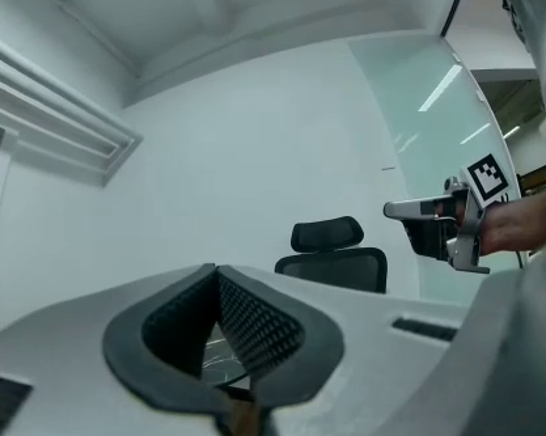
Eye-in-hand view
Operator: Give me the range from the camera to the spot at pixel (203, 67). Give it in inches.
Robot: 63.5 inches
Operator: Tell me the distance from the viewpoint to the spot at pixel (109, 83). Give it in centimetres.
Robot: 129.8 centimetres
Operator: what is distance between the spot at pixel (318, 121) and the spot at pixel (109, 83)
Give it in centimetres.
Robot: 217.8 centimetres
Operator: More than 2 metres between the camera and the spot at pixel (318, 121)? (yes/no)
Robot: no
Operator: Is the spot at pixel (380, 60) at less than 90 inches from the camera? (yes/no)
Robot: yes
